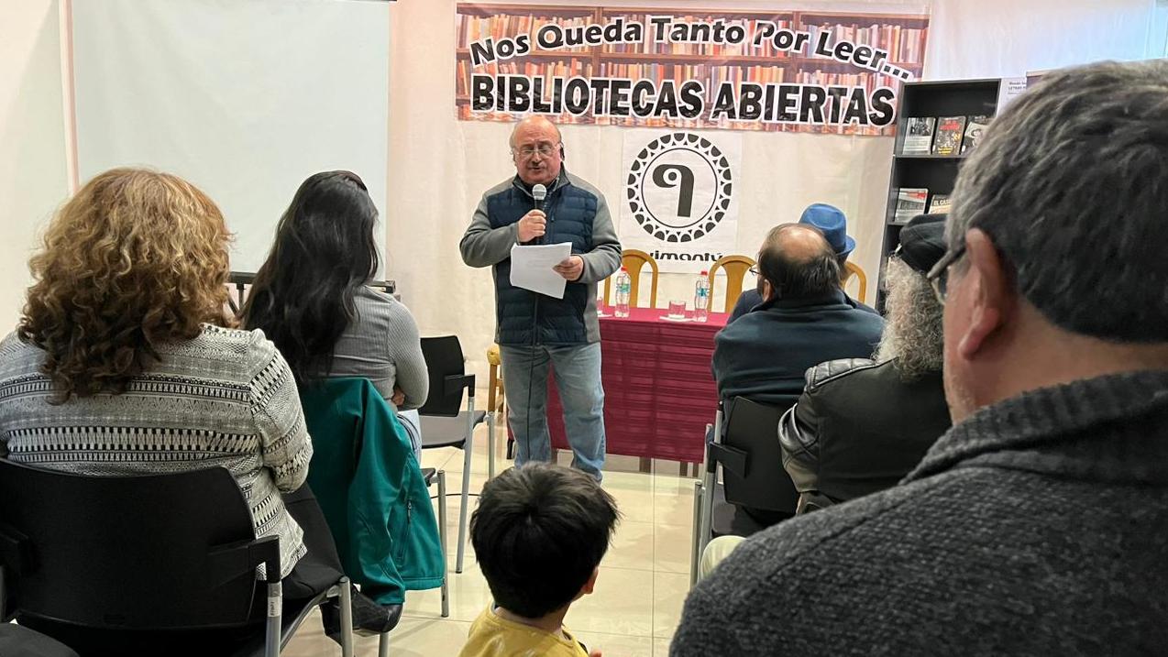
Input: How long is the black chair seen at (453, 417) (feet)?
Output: About 2.4 ft
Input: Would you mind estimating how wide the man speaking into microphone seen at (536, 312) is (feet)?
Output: About 1.4 ft
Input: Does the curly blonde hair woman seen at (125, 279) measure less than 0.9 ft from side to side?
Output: No
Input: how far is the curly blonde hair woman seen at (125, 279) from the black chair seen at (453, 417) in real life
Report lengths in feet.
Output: About 4.9 ft
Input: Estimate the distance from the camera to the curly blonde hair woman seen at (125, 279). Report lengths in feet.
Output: About 6.1 ft
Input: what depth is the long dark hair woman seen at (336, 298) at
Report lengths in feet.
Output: About 7.7 ft
